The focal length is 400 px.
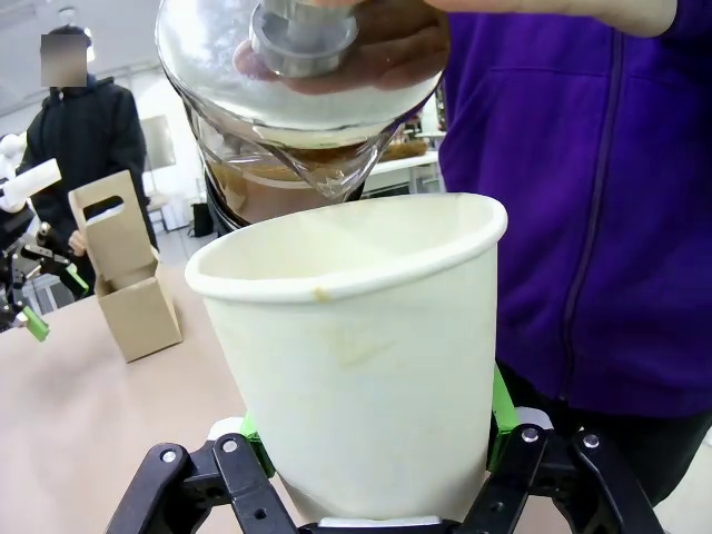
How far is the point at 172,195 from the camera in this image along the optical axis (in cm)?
556.2

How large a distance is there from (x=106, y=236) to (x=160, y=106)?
6017 millimetres

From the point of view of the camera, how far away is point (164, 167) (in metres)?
5.55

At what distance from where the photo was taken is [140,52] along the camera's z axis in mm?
4252

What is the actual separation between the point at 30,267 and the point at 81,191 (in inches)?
5.20

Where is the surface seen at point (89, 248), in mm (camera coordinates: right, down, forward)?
(-349, -35, 454)

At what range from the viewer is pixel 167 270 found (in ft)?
2.55

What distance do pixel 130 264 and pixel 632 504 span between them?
1.927ft

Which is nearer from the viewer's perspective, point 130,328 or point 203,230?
point 130,328

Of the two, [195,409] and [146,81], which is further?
[146,81]

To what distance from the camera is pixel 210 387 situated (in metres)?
0.38

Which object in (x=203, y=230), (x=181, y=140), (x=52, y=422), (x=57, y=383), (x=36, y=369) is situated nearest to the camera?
(x=52, y=422)

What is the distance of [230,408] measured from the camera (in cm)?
34.9

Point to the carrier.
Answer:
(128,285)

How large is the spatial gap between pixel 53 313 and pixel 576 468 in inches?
34.62

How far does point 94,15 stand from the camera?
102.38 inches

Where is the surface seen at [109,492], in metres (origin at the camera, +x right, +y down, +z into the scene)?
(-0.200, 0.177, 0.254)

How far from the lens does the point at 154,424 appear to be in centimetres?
33.4
